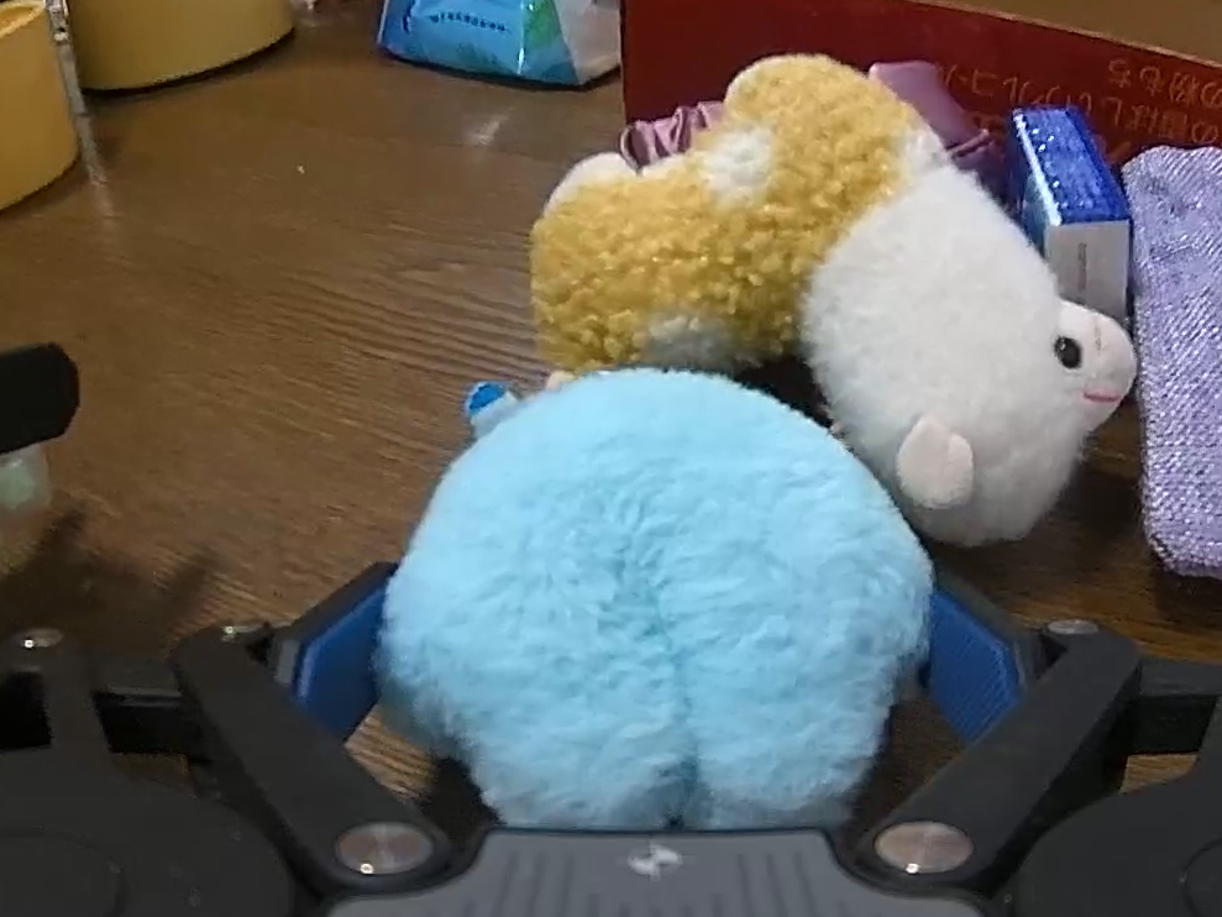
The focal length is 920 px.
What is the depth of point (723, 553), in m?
0.126
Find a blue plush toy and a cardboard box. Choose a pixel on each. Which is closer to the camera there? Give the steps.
Blue plush toy: pixel (659, 604), depth ≈ 12.3 cm
Cardboard box: pixel (1167, 58), depth ≈ 26.7 cm
Comparison: 12.3 < 26.7
Closer: blue plush toy
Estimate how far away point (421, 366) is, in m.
0.243
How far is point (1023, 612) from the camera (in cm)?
17.6
